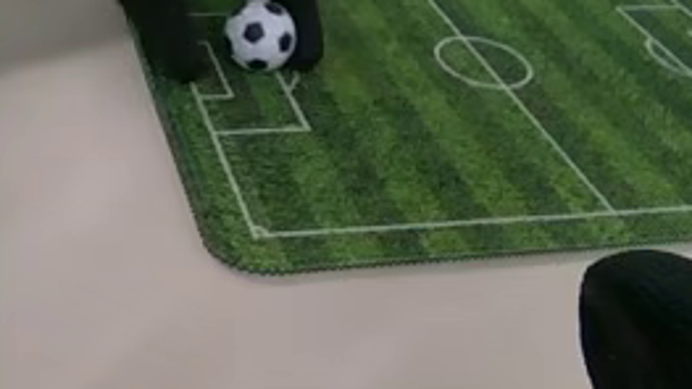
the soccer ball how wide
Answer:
2.3 centimeters
